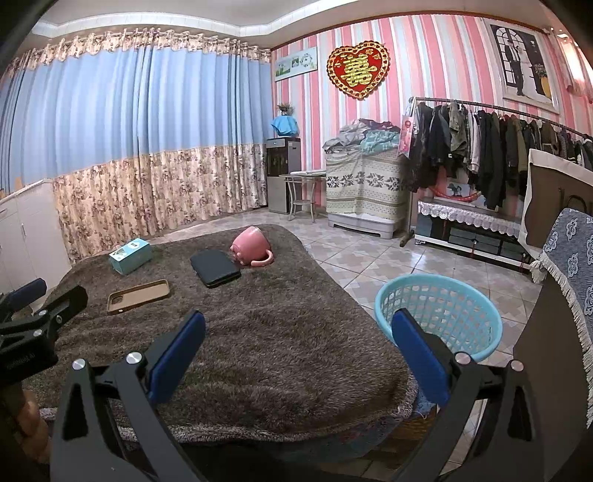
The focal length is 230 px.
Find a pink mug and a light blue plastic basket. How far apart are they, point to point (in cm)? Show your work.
Pink mug: pixel (252, 245), depth ≈ 50.3 cm
Light blue plastic basket: pixel (439, 315), depth ≈ 43.2 cm
Offset in the image plane ≈ 45.6 cm
Depth offset = 50.3 − 43.2 = 7.1 cm
Distance = √(offset in the image plane² + depth offset²) = √(45.6² + 7.1²) = 46.1 cm
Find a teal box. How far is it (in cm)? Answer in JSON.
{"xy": [130, 256], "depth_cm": 46.9}
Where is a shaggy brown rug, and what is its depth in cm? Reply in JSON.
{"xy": [281, 352], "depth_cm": 27.9}
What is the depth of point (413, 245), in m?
1.898
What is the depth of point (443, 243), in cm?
174.4
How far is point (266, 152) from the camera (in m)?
2.996
